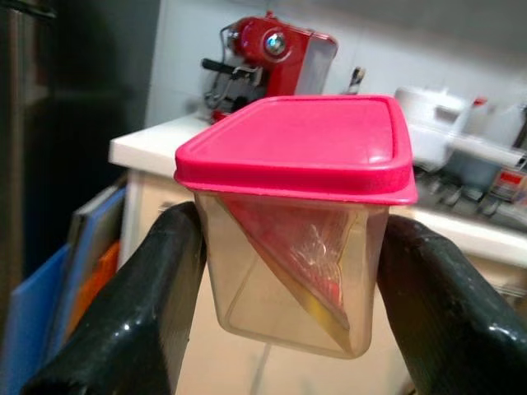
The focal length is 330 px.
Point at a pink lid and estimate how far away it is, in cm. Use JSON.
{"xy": [339, 148], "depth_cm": 8.5}
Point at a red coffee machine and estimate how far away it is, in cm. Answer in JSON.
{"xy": [281, 59], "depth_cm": 77.1}
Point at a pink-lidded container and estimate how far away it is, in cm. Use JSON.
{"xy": [297, 177], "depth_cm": 7.4}
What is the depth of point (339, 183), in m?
0.071
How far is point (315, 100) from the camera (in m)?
0.147
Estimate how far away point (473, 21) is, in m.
0.904
